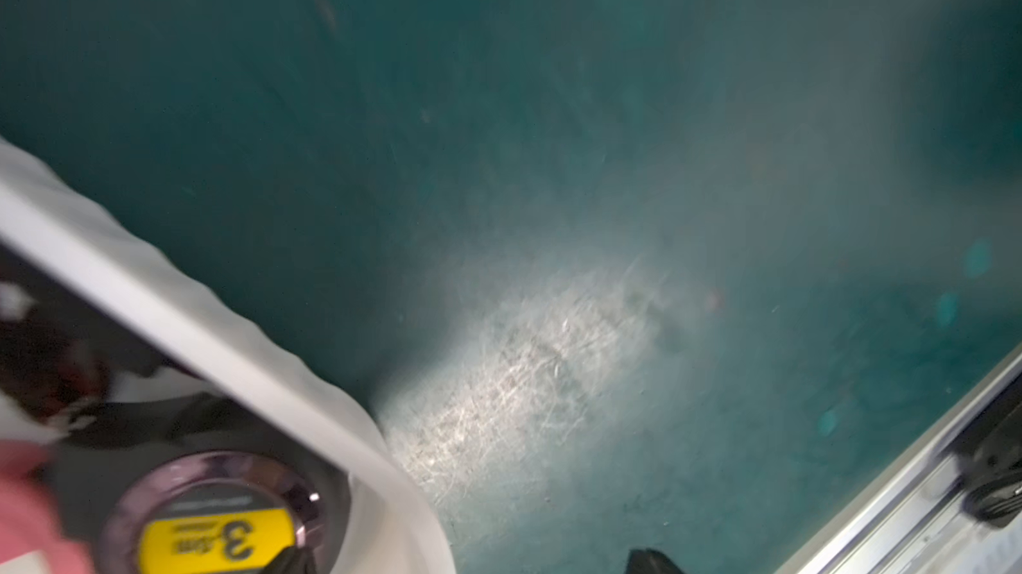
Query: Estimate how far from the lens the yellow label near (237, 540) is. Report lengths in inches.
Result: about 4.2 in
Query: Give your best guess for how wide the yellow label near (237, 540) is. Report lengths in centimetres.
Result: about 1.4 cm
